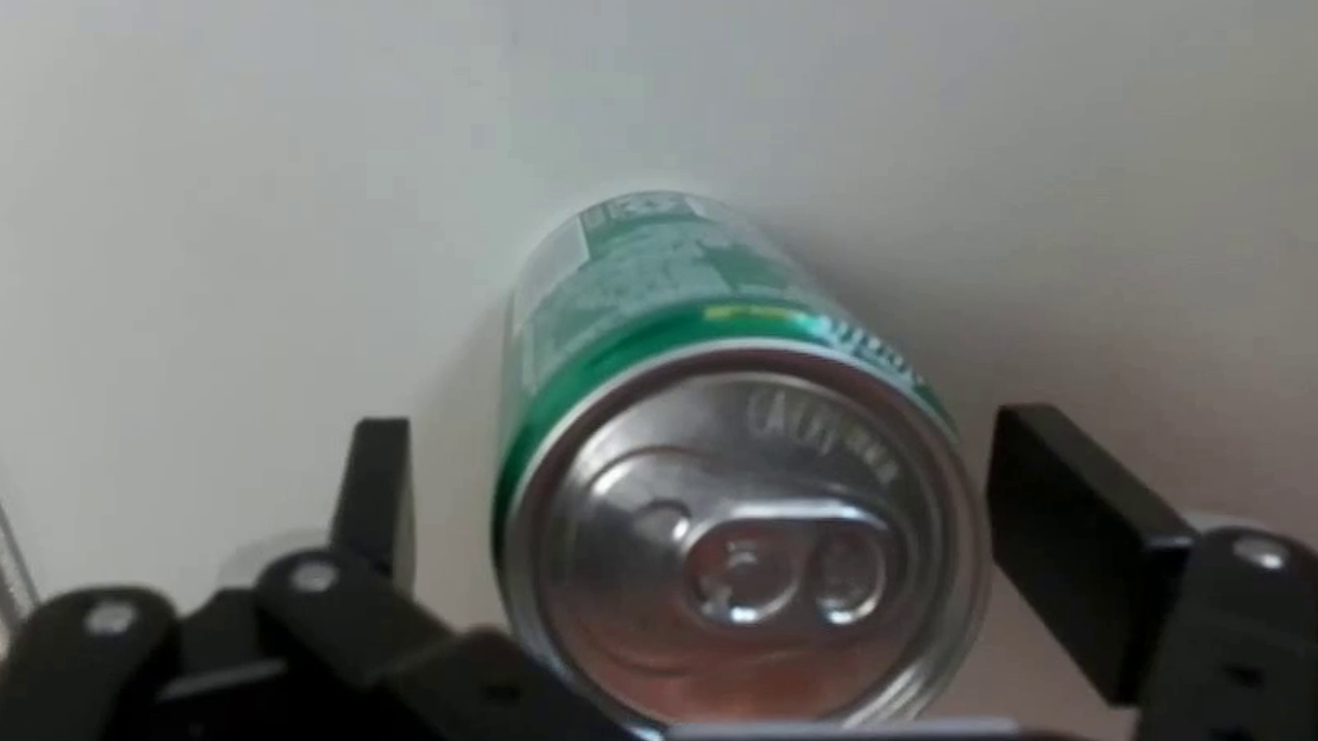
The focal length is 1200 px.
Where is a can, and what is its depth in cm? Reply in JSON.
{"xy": [742, 559], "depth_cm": 14.5}
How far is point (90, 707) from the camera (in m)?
0.098
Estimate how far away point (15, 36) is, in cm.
21.9
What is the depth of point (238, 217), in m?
0.226
